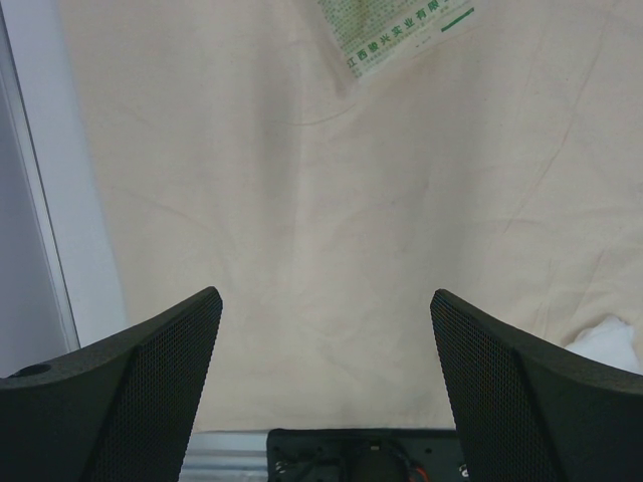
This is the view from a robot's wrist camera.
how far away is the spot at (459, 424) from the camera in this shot I'd estimate 0.120 m.
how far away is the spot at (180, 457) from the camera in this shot I'd estimate 0.112 m.
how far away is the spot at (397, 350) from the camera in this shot I'd estimate 0.328 m.
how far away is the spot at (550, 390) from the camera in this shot I'd estimate 0.071 m.
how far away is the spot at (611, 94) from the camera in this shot I'd estimate 0.259 m.
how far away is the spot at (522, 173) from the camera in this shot I'd estimate 0.277 m.
